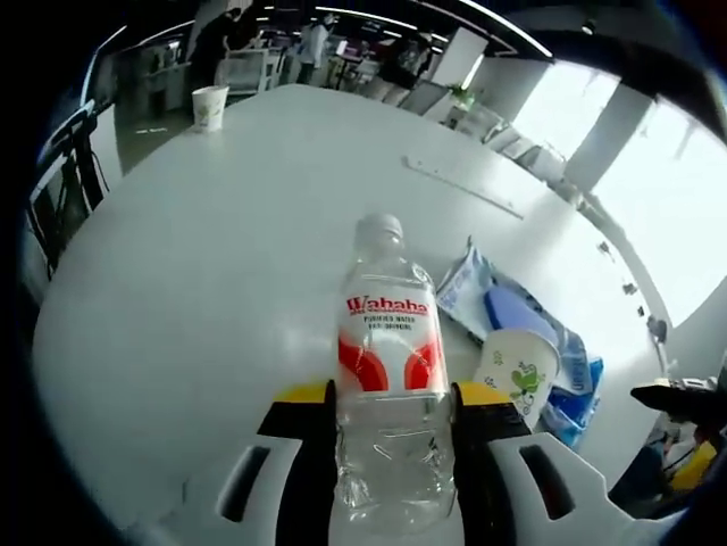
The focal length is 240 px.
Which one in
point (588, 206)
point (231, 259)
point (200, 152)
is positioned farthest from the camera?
point (588, 206)

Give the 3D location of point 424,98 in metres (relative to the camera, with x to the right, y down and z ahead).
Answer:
(0.228, -1.111, 1.158)

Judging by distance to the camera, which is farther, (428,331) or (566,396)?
(566,396)

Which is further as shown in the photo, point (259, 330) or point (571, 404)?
point (571, 404)

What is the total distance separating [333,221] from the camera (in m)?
0.242

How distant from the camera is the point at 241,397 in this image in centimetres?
11.9

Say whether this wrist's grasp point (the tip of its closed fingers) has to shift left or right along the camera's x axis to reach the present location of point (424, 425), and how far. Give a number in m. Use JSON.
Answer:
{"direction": "right", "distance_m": 0.017}

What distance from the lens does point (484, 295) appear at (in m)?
0.243

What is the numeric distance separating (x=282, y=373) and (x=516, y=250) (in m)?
0.372

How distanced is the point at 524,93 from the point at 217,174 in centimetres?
492.6

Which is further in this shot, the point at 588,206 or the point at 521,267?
the point at 588,206

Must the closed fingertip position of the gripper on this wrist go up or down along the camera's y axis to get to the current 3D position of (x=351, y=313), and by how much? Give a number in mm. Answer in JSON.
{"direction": "up", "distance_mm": 36}

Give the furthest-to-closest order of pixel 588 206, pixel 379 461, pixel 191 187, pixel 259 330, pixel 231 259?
pixel 588 206 > pixel 191 187 > pixel 231 259 > pixel 259 330 > pixel 379 461

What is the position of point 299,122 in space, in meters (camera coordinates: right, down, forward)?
(-0.180, -0.323, 0.394)

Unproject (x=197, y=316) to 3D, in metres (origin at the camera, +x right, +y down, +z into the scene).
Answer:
(-0.139, 0.027, 0.135)

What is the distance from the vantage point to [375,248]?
13.9 cm

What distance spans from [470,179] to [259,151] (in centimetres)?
42.8

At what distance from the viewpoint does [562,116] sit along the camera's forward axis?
7.019 feet

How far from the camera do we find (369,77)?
2007 millimetres

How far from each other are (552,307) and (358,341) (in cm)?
33.3

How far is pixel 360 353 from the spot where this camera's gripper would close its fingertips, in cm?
3.8

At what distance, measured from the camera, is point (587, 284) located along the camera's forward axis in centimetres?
43.0

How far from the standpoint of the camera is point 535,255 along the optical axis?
38.0 centimetres

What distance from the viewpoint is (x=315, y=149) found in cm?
33.3

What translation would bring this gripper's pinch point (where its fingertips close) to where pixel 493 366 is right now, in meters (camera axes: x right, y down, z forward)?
(0.073, 0.007, 0.018)

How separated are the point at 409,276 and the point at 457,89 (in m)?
3.655

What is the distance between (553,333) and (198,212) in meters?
0.429
